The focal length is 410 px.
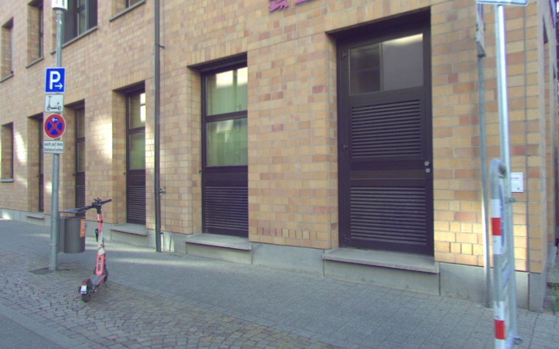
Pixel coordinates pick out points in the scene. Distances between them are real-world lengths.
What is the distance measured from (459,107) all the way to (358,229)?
212 cm

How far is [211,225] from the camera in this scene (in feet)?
25.7

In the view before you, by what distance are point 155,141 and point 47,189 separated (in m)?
6.14

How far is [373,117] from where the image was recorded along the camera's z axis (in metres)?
5.98

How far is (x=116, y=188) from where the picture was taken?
9.76 metres

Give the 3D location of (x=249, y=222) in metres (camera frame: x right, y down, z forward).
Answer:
(-0.54, 0.82, 7.35)

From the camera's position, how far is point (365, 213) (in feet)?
19.7

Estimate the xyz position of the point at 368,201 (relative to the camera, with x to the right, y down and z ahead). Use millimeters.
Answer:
(1291, 380, 6017)

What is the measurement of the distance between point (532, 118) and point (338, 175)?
2587mm

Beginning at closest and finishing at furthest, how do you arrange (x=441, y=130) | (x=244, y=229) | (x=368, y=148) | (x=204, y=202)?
(x=441, y=130) < (x=368, y=148) < (x=244, y=229) < (x=204, y=202)

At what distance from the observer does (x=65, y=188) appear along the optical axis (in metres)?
11.8

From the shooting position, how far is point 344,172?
623 centimetres

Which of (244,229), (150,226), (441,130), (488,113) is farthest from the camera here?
(150,226)

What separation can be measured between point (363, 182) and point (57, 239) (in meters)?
8.42

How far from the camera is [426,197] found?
18.2 feet

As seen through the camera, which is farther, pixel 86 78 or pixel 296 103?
pixel 86 78

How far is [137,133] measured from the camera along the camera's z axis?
9840 millimetres

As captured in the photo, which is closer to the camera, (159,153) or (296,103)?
(296,103)

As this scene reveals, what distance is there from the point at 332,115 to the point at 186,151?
9.99 feet

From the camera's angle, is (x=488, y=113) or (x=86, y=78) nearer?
(x=488, y=113)

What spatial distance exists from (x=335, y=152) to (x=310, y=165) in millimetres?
421

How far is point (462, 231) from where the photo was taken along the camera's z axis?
4.95 meters

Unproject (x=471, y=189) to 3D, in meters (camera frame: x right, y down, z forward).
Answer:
(2.25, 0.17, 4.90)
